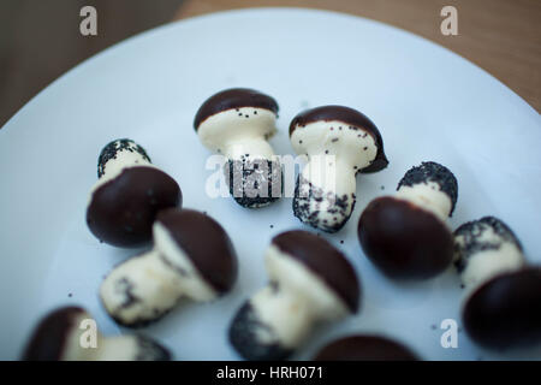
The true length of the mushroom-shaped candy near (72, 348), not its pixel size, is 1.7 inches.
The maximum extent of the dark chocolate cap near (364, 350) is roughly 1.2 inches.
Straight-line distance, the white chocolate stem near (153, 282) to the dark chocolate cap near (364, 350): 2.9 inches.
